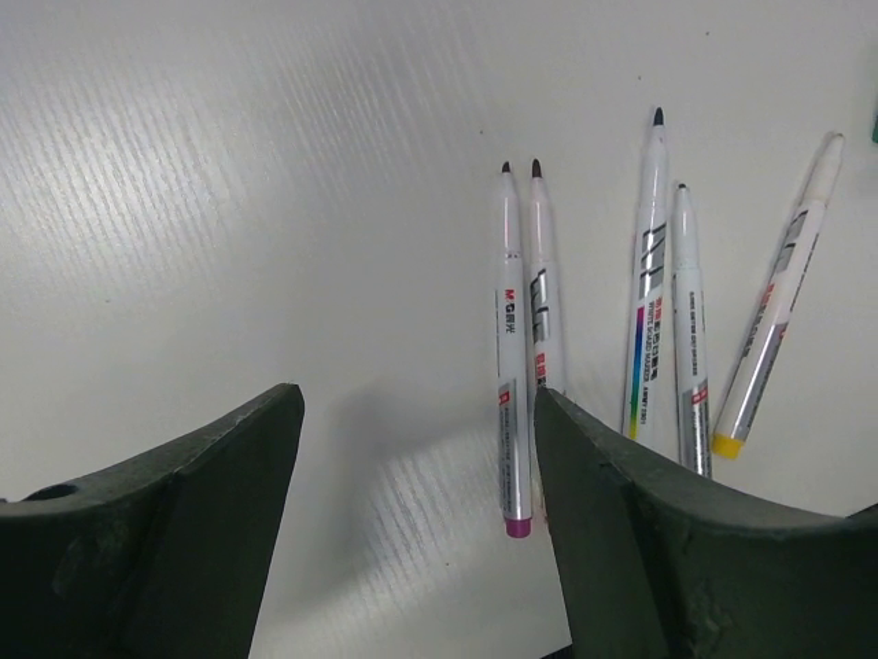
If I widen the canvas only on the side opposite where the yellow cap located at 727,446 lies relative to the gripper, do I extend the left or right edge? left
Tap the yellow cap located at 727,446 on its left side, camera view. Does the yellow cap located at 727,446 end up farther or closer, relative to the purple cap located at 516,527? farther
